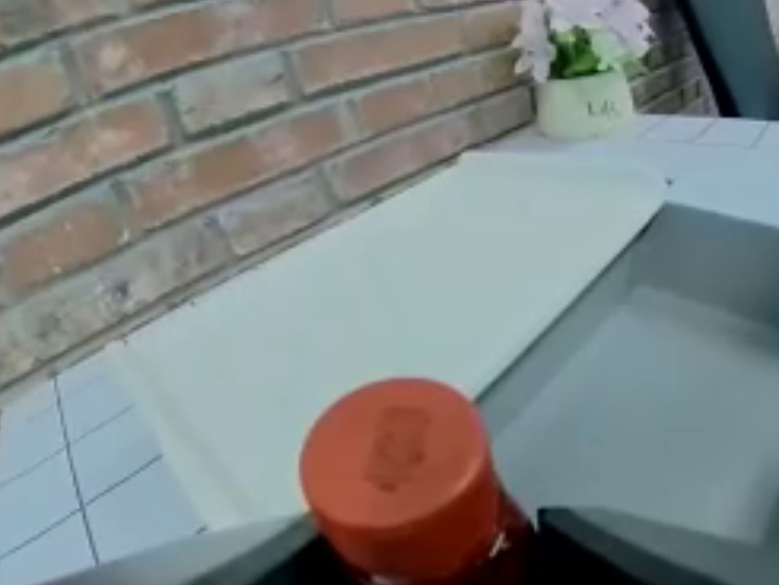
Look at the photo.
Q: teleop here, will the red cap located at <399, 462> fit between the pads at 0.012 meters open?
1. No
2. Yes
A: 1
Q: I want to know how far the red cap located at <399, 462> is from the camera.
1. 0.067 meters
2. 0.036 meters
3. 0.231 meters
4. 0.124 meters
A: 1
